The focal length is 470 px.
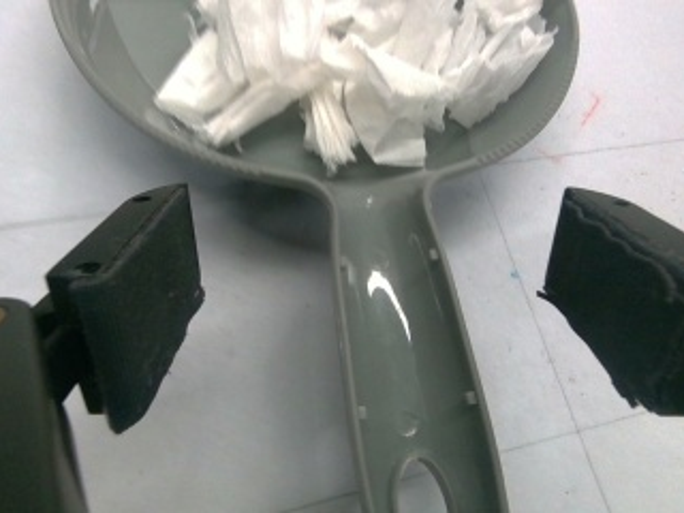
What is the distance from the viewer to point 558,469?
12.6cm

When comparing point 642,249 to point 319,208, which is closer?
point 642,249

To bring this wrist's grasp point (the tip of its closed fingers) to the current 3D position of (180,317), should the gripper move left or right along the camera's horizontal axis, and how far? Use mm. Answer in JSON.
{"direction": "left", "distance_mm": 37}

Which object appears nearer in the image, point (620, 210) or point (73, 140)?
point (620, 210)

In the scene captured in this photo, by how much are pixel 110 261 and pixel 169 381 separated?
6.4cm

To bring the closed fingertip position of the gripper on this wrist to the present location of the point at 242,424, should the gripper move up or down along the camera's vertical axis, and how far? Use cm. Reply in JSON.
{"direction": "down", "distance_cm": 4.9}

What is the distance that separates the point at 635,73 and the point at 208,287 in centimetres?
19.2

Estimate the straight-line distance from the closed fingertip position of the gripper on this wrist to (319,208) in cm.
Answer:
4.7

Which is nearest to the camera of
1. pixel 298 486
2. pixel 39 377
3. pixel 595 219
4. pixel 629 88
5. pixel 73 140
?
pixel 39 377

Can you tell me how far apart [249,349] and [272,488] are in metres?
0.037

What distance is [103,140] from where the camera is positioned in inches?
6.01

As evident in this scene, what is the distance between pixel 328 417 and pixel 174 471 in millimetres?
41

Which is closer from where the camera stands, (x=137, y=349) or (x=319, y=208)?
(x=137, y=349)

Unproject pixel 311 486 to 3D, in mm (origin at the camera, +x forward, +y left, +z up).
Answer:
(118, 8, -59)

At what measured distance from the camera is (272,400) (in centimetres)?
12.7

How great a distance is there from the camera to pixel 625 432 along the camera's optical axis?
0.433 feet

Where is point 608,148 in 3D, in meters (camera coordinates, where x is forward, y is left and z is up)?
(0.175, -0.101, 0.041)

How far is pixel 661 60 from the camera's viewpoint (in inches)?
7.75

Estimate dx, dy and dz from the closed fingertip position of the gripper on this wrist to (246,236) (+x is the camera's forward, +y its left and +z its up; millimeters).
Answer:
(37, 35, 2)

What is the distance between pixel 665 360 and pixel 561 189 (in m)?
0.105

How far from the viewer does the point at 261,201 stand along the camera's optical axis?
0.150m

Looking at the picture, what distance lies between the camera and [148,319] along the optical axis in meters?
0.078

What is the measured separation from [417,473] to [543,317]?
0.061m

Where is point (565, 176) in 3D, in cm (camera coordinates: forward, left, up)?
(16.7, -8.1, 2.9)

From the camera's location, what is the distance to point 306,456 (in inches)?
4.78

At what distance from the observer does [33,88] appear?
157 millimetres

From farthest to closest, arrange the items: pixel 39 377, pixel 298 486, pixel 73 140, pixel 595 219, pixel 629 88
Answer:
pixel 629 88 > pixel 73 140 > pixel 298 486 > pixel 595 219 > pixel 39 377
